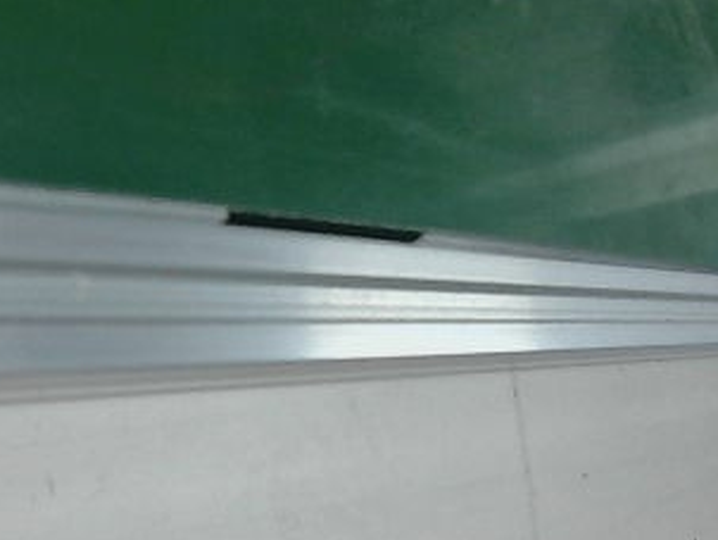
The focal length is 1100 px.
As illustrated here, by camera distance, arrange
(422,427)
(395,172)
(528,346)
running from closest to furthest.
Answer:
(395,172) → (528,346) → (422,427)

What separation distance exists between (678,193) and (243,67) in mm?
156

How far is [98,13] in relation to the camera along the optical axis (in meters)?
0.14

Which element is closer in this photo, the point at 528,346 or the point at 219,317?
the point at 219,317

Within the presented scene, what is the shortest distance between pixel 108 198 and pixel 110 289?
0.01 m

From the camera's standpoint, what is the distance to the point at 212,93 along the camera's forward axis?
0.489ft

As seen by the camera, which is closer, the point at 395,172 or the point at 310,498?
the point at 395,172

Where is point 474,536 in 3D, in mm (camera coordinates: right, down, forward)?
(57, 131, 532)

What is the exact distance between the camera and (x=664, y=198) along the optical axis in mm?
268

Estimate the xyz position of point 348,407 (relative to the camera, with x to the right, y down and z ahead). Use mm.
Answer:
(-5, 60, 476)

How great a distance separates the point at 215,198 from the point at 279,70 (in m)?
0.03

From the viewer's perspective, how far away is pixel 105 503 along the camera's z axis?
367mm

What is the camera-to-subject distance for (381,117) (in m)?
0.18

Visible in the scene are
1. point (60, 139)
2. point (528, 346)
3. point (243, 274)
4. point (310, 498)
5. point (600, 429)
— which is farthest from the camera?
point (600, 429)

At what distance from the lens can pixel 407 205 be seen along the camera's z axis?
18.0cm

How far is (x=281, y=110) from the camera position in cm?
15.9

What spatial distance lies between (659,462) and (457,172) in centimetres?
57.2

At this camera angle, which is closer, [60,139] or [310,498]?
[60,139]

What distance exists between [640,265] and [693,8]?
0.10 metres

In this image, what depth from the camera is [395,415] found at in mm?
502

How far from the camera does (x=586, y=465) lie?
637 millimetres

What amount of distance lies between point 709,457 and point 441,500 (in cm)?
34.3

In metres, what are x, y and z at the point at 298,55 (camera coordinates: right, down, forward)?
(-0.009, -0.031, 0.165)
